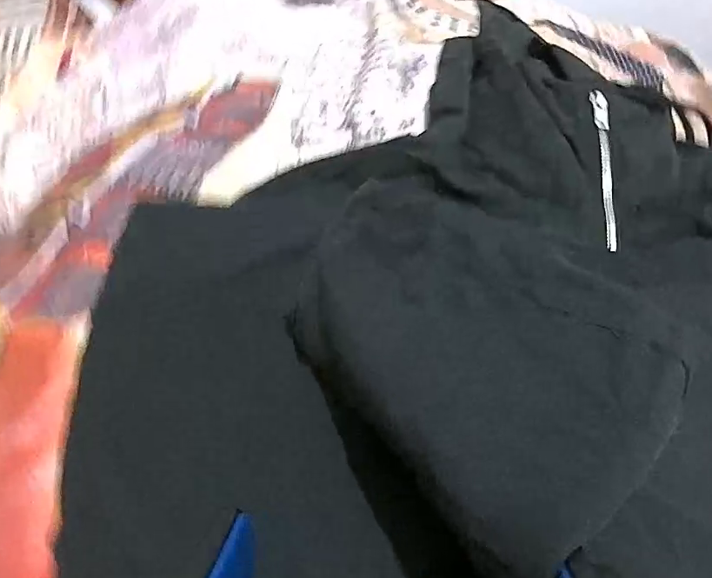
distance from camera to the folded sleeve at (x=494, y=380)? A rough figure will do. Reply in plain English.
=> The folded sleeve at (x=494, y=380) has a depth from the camera of 16 centimeters.
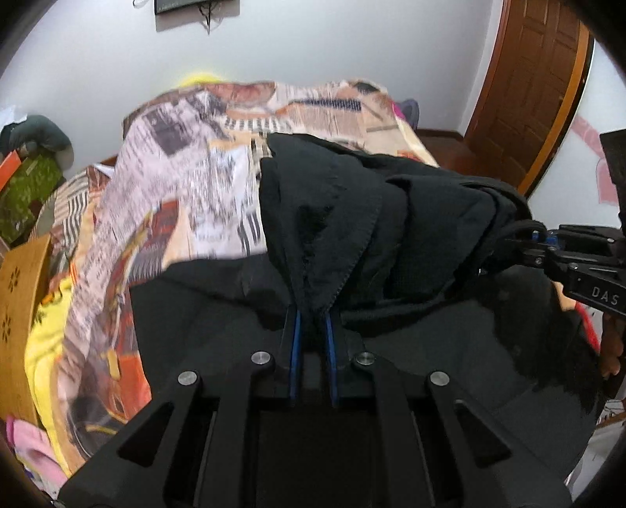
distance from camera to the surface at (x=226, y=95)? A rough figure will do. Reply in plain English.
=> The surface at (x=226, y=95) has a depth from the camera of 47 centimeters.
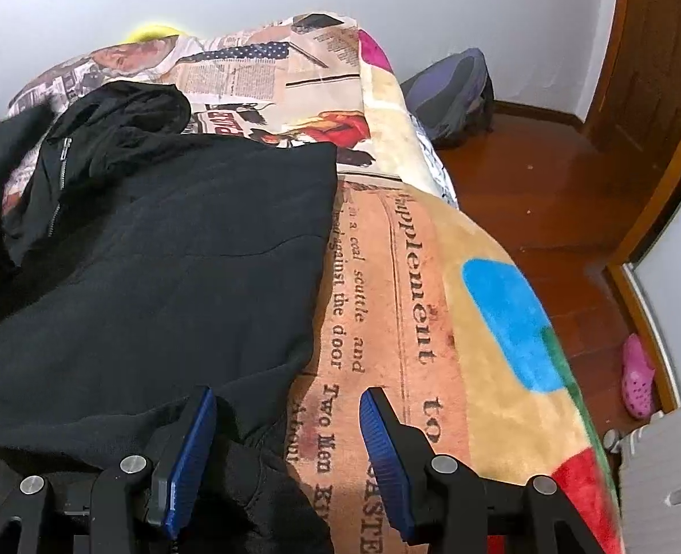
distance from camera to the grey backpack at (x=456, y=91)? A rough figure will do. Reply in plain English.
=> The grey backpack at (x=456, y=91) has a depth from the camera of 115 centimeters.
